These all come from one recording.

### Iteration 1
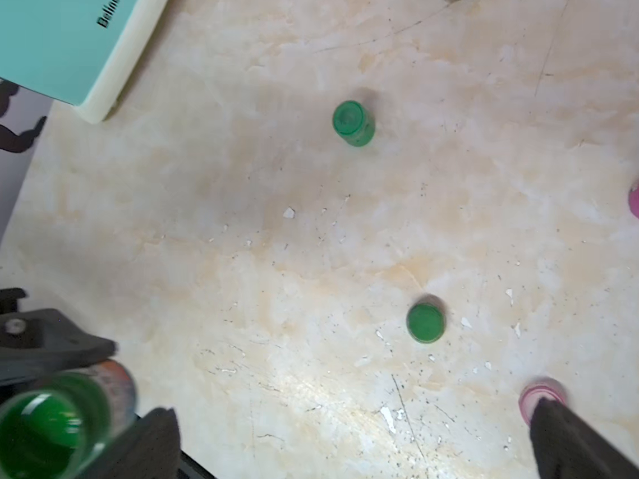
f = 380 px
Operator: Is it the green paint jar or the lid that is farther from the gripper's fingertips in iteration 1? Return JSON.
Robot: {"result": "lid"}

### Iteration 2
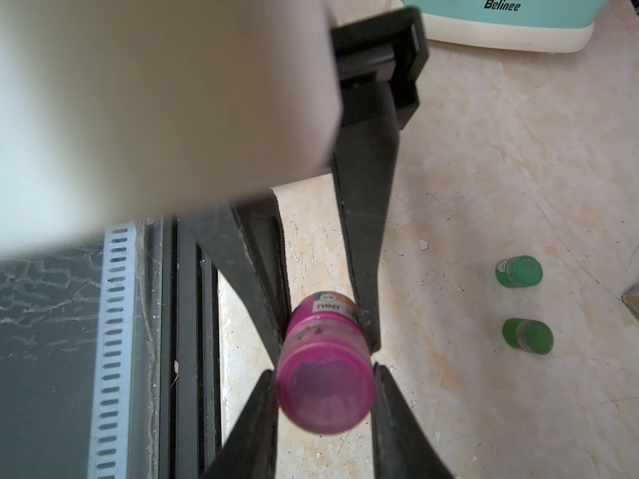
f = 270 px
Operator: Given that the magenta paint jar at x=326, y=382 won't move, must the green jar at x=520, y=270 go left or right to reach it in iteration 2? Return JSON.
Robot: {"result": "left"}
